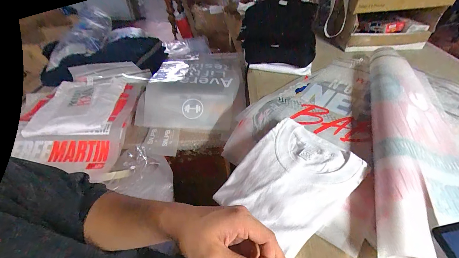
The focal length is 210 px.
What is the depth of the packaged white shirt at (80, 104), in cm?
63.8
